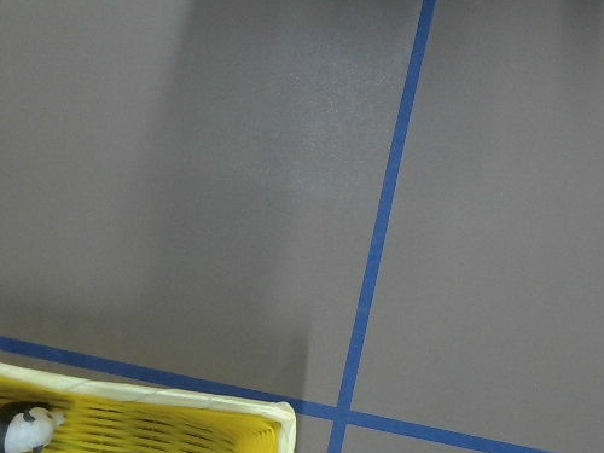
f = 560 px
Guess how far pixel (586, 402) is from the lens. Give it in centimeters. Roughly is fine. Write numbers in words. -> Forty-one centimetres.
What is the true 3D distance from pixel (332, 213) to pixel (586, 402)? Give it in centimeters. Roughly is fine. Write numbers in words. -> Twenty-four centimetres.
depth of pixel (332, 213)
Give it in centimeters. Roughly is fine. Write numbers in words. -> Forty-three centimetres.
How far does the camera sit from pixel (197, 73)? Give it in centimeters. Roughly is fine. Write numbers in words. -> Forty-five centimetres.
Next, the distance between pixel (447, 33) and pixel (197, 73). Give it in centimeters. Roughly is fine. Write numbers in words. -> Twenty-one centimetres.
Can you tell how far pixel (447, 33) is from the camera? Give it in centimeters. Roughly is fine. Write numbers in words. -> Forty-six centimetres.
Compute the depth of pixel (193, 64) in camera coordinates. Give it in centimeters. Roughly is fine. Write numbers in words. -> Forty-five centimetres.
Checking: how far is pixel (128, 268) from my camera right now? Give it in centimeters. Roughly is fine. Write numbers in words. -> Forty-three centimetres.
